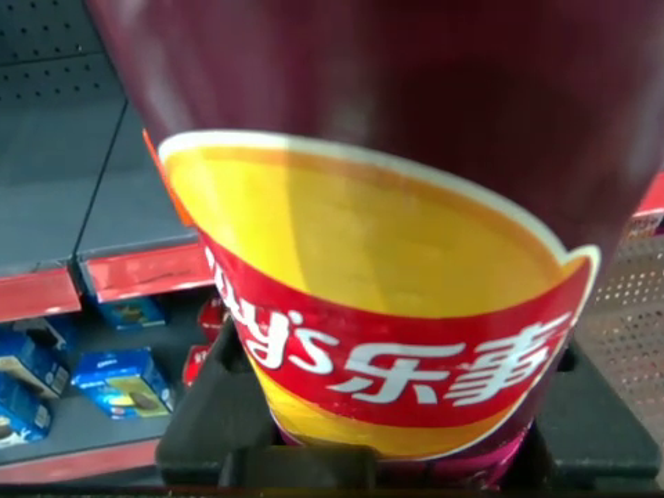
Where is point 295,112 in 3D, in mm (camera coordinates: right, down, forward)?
(-3, -12, 38)

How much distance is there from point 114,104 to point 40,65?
0.084 metres

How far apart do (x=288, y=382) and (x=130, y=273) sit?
38.7 cm

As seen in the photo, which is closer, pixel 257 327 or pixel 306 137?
pixel 306 137

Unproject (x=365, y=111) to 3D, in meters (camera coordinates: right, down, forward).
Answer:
(0.003, -0.011, 0.037)

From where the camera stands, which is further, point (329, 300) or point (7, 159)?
point (7, 159)

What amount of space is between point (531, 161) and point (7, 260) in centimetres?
48.5

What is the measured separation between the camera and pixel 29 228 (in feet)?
1.445

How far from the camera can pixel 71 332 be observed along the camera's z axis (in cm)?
85.4

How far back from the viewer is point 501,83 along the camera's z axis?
0.115ft

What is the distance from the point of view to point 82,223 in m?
0.437

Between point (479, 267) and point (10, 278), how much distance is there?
0.467 metres

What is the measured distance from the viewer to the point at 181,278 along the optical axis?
416 millimetres

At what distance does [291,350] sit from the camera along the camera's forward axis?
59 millimetres

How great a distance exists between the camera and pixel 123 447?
736 mm

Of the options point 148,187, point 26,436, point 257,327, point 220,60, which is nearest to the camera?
point 220,60

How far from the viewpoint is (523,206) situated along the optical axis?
4.2 cm

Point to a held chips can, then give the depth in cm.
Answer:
(367, 277), 4.8 cm
